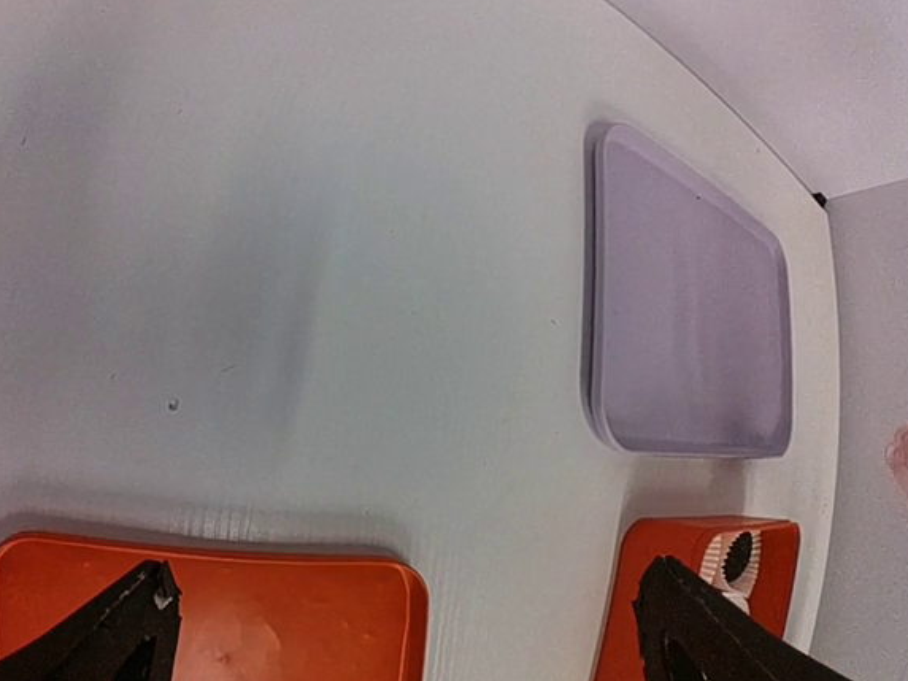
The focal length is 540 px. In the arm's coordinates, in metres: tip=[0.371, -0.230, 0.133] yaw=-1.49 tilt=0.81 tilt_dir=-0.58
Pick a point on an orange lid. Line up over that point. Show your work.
Orange lid: at (288, 632)
Going straight down, the gripper lands at: (236, 499)
Offset right in the picture ≈ 0.019 m
Offset up in the picture ≈ -0.061 m
Picture right, in the arm's axes = (cos(yaw), sin(yaw)) = (cos(-1.49), sin(-1.49)) = (0.081, -0.997)
Picture up, in the arm's axes = (-sin(yaw), cos(yaw)) = (0.997, 0.081)
Move = offset right × picture right + offset up × picture up = 0.019 × (0.081, -0.997) + (-0.061) × (0.997, 0.081) = (-0.059, -0.024) m
Goal = tip + move = (0.371, -0.230) + (-0.059, -0.024) = (0.312, -0.254) m
Distance to move = √((-0.059)² + (-0.024)²) = 0.064 m
Lined up before moving (within 0.02 m)? 0.064 ≥ 0.02, so no
